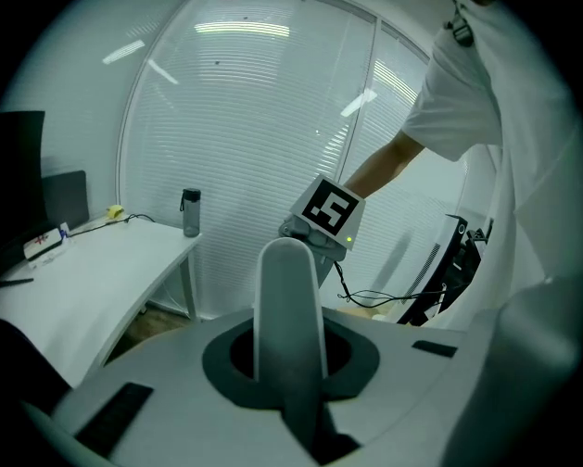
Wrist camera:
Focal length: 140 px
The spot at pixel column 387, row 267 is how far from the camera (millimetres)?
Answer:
849
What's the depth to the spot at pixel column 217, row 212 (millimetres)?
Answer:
610
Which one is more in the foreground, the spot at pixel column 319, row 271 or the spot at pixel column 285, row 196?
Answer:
spot at pixel column 319, row 271
